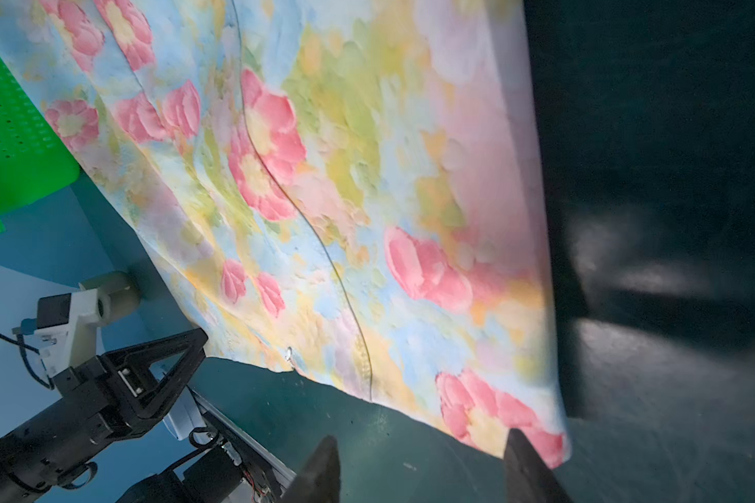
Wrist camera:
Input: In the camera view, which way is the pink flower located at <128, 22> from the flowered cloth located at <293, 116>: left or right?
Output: left
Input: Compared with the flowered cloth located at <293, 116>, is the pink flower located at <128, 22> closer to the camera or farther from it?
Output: farther
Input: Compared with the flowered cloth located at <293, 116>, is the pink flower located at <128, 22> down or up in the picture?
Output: up
